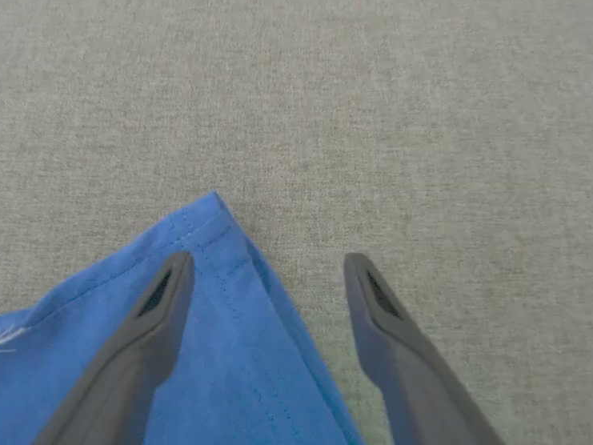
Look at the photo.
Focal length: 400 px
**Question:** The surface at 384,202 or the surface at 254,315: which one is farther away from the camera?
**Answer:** The surface at 384,202

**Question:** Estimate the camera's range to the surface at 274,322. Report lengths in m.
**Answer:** 0.130m

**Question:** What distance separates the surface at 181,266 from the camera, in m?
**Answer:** 0.095m

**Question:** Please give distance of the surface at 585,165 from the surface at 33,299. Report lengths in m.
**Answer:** 0.224m

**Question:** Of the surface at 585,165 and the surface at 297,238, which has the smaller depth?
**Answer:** The surface at 297,238

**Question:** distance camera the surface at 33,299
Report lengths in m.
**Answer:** 0.131m

